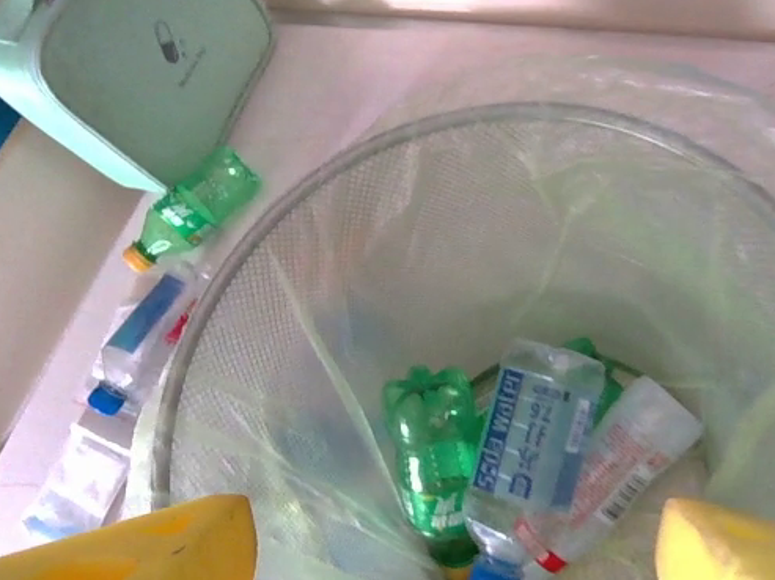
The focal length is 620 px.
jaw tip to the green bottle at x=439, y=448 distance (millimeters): 311
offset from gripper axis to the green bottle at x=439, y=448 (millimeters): left: 9; down: 190
